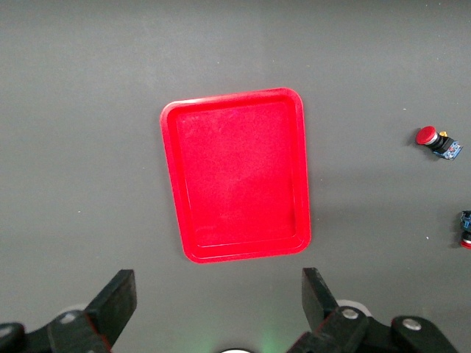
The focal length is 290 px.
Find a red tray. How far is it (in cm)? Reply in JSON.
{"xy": [171, 184], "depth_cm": 56.0}
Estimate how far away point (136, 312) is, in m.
0.661
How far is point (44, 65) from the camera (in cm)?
52.5
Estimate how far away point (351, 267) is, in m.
0.636
